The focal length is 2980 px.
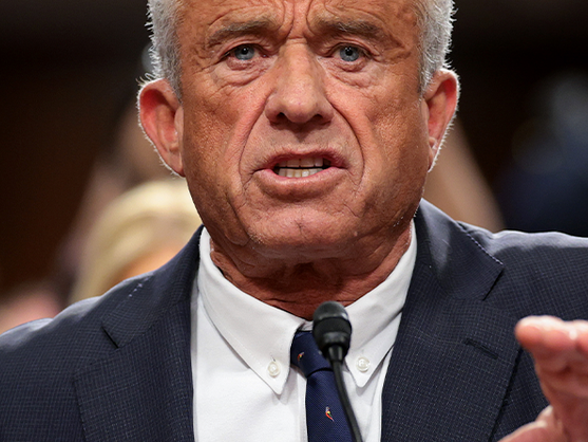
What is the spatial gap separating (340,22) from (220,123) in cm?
23

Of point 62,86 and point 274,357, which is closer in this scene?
point 274,357

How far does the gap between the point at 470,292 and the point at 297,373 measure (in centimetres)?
26

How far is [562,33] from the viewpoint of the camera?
17.2 metres

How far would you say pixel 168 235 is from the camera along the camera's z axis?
599 cm

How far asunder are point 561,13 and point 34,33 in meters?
3.22

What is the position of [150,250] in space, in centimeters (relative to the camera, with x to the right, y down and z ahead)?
(-29, 6, 594)

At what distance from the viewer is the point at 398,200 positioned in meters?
3.92

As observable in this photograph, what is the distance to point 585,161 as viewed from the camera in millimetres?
7711

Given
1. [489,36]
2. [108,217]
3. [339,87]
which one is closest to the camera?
[339,87]

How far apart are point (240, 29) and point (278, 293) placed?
44 cm

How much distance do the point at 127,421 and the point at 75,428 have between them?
0.23ft

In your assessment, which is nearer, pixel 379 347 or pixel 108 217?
pixel 379 347

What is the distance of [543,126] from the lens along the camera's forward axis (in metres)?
17.0

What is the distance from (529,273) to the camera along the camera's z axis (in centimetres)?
407

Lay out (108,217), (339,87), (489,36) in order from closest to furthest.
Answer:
(339,87)
(108,217)
(489,36)

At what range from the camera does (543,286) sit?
4.02 meters

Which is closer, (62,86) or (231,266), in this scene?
(231,266)

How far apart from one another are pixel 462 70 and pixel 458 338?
14.0 metres

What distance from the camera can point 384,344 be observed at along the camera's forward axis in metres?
4.06

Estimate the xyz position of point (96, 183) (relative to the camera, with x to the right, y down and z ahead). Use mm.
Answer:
(-543, -103, 8196)

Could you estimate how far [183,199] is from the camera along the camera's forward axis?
245 inches

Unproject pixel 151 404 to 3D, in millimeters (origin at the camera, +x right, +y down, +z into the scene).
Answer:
(-187, 241, 3921)
